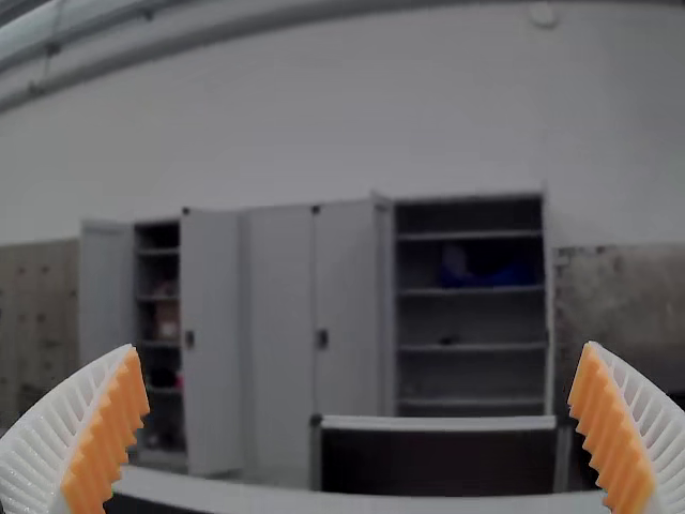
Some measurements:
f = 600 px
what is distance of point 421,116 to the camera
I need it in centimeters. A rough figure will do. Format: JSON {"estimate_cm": 409}
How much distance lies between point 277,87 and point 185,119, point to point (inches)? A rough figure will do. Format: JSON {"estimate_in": 33}
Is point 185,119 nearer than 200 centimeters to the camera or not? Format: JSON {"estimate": false}
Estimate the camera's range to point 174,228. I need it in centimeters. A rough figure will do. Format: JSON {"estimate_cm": 433}
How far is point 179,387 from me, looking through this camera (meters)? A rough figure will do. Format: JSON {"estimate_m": 4.22}
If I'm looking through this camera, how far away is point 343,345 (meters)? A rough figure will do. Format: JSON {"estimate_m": 3.70}
